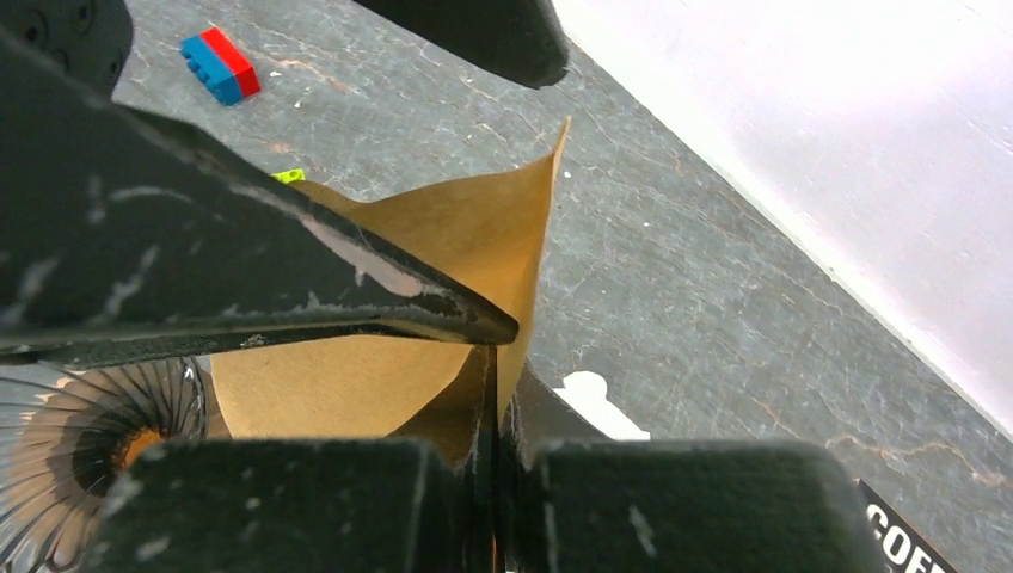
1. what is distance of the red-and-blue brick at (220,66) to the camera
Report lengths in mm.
~494 millimeters
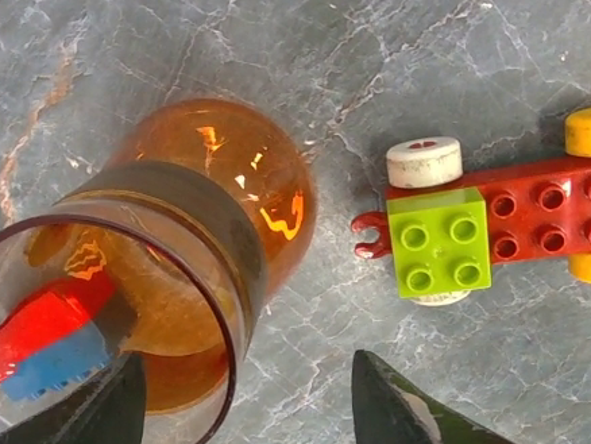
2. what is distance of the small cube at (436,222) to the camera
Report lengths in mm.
~196 millimeters
